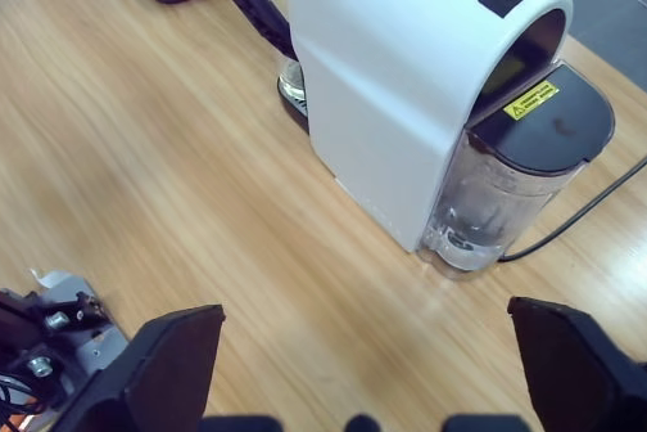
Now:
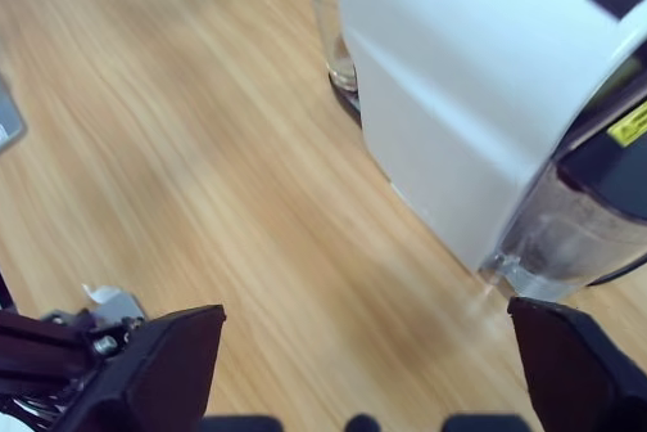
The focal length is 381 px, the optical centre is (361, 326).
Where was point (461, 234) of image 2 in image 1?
[399, 215]
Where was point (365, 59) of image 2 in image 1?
[311, 62]
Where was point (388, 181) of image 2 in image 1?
[333, 177]
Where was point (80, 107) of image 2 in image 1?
[31, 108]
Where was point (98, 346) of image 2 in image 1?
[50, 321]
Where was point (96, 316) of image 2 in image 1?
[45, 299]
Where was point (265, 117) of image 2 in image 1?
[217, 122]
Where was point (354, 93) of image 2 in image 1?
[302, 101]
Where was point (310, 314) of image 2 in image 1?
[265, 291]
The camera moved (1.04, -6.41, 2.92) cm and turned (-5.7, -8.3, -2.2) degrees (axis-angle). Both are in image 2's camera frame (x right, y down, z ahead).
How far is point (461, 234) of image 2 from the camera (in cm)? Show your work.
Same point in image 1: (399, 215)
Lens distortion: small
With the camera's turn undone = (399, 215) rotated by (5.7, 8.3, 2.2) degrees = (464, 172)
Shift in y = 172 - 234 = -62 px
Pixels from centre = 172 - 326 = -154 px
Depth = (focal length * move down - pixels from centre * move ahead) / shift = (381 * (-6.41) - (-154) * 2.92) / (-62) = (-2442.21 - (-449.68)) / (-62) = -1992.53 / (-62) = 32.1 cm
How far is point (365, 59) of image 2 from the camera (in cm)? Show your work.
Same point in image 1: (311, 62)
Lens distortion: small
With the camera's turn undone = (311, 62) rotated by (5.7, 8.3, 2.2) degrees = (376, 3)
Shift in y = 3 - 59 = -56 px
Pixels from centre = 3 - 326 = -323 px
Depth = (focal length * move down - pixels from centre * move ahead) / shift = (381 * (-6.41) - (-323) * 2.92) / (-56) = (-2442.21 - (-943.16)) / (-56) = -1499.05 / (-56) = 26.8 cm
